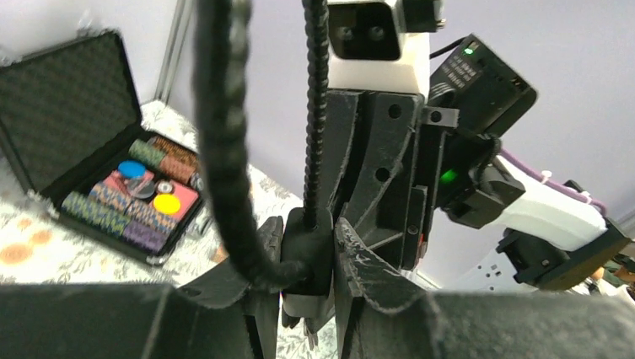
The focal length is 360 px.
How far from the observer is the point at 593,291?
1.283 meters

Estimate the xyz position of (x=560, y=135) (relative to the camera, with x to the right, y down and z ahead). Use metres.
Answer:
(0.458, -0.084, 0.684)

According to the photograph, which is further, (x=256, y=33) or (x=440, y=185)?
(x=256, y=33)

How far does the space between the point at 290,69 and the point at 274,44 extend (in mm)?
66

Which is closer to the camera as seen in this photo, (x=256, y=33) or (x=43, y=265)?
(x=43, y=265)

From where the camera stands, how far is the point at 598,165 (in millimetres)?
685

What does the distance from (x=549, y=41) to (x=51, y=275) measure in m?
0.894

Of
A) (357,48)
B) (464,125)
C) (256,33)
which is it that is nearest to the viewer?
(357,48)

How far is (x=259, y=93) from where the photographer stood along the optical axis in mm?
880

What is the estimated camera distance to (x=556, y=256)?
448 millimetres

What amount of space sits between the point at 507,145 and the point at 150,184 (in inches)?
28.20

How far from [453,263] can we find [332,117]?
2.663ft

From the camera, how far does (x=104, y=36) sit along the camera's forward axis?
0.663 meters

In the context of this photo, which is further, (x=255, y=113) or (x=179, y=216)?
(x=255, y=113)

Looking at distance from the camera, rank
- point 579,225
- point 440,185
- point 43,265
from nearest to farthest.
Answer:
point 440,185 → point 579,225 → point 43,265

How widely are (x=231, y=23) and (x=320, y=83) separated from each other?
5.6 cm

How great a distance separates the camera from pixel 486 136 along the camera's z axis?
0.271 metres

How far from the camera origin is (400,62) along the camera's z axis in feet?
0.661

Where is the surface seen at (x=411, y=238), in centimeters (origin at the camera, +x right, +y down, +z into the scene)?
(5.3, 3.4, 20.8)

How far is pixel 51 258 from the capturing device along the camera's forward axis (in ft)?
1.819

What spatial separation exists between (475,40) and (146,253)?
0.571 metres

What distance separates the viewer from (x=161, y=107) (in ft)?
3.086

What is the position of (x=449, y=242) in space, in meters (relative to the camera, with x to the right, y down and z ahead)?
(0.317, 0.151, 0.878)
